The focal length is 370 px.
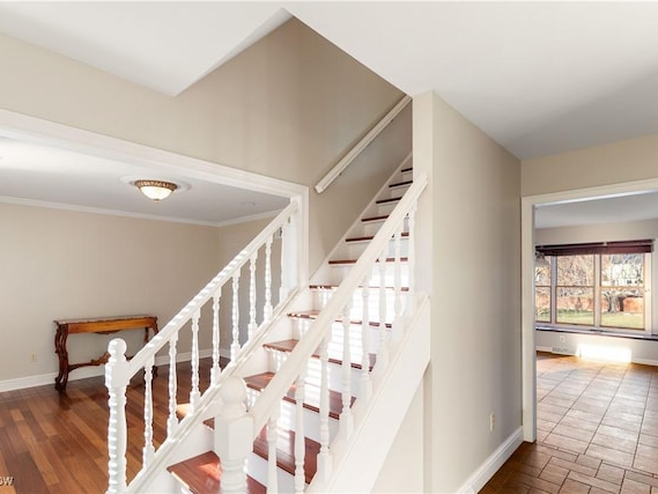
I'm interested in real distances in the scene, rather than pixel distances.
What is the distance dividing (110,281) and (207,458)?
414 centimetres

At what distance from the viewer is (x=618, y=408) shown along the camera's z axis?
397 cm

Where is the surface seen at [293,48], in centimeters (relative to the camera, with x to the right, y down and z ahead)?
(-29, -161, 296)

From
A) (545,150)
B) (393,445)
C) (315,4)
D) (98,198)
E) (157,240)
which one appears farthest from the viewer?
(157,240)

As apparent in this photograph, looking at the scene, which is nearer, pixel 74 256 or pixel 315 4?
pixel 315 4

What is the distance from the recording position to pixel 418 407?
76.2 inches

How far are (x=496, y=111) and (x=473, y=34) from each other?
32.5 inches

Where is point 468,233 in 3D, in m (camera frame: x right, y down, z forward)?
(0.87, -0.09, 2.32)

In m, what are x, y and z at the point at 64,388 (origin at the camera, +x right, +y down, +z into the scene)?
(-3.33, 1.77, 4.52)

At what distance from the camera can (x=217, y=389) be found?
2314mm

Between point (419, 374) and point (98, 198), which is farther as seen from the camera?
point (98, 198)

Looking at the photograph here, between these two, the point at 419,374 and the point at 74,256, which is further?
the point at 74,256

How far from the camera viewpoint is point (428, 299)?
1.94 m

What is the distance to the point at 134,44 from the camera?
65.2 inches

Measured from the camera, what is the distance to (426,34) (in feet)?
4.99

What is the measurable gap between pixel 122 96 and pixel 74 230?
4013 mm

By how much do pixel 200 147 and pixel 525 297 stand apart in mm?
2781

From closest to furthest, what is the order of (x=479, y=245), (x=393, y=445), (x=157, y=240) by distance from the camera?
(x=393, y=445)
(x=479, y=245)
(x=157, y=240)

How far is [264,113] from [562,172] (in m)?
2.39

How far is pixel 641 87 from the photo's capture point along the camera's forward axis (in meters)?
1.95

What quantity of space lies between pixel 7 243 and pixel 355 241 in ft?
14.7

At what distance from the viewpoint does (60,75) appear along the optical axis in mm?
1672

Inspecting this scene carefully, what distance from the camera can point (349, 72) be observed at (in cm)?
348
